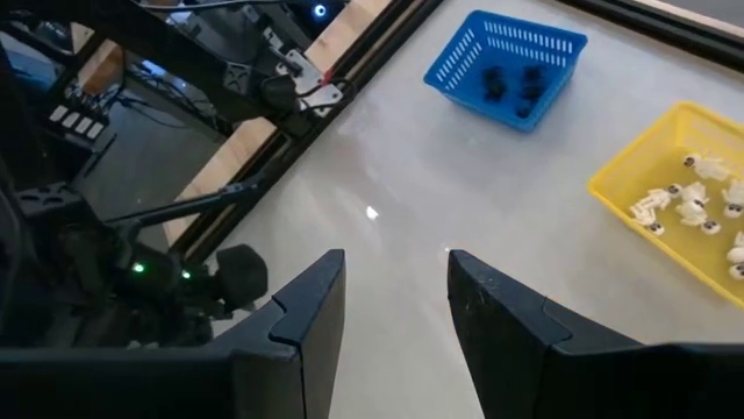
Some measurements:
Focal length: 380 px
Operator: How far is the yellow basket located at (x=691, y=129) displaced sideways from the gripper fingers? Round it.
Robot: For the yellow basket located at (x=691, y=129): 0.28 metres to the right.
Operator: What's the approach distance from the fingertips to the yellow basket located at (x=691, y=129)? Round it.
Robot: About 0.25 metres, forward only.
